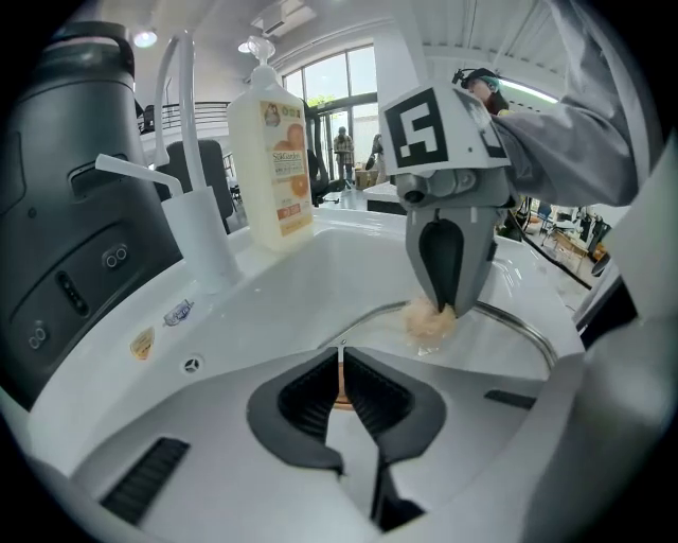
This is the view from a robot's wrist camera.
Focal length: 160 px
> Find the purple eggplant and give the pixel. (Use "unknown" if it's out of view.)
unknown
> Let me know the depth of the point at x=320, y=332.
28.3cm
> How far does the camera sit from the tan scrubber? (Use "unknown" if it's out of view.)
14.4cm
